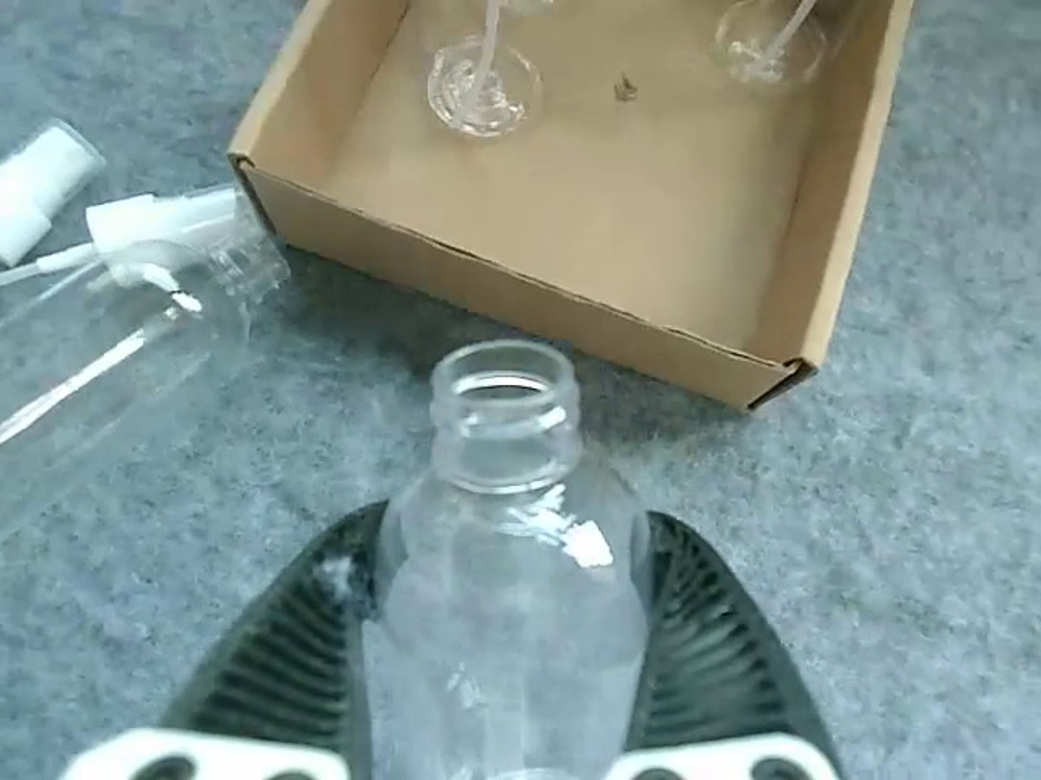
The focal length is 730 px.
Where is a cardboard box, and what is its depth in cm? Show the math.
Location: (488, 280)
Opposite edges: (274, 66), (865, 214)
Size in the image = sqrt((865 - 274)^2 + (214 - 66)^2) = 609 px
Real size: about 15.4 cm
Distance from the camera = focal length * real size / size in the image = 730 * 15.4 / 609 = 18.5 cm
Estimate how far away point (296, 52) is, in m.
0.189
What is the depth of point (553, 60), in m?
0.243
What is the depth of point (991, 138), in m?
0.248
